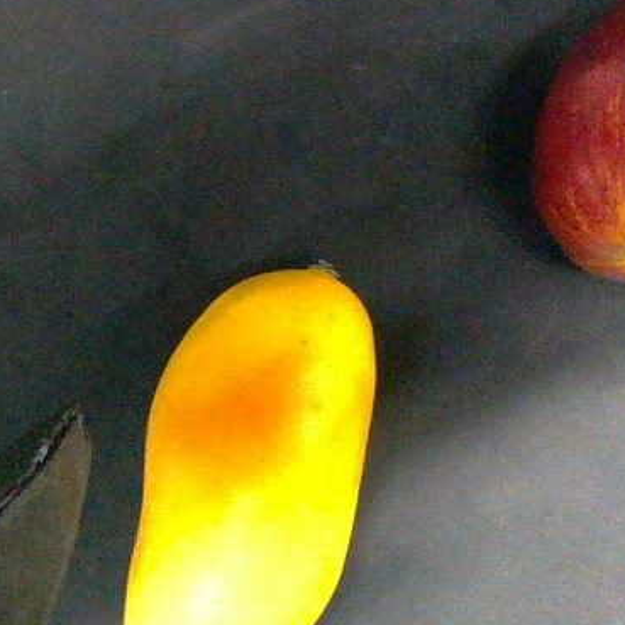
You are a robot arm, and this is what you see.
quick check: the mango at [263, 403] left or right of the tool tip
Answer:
left
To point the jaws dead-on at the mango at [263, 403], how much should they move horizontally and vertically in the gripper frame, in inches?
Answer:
0.6 left, 1.8 down
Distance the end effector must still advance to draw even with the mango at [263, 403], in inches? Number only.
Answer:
2.1
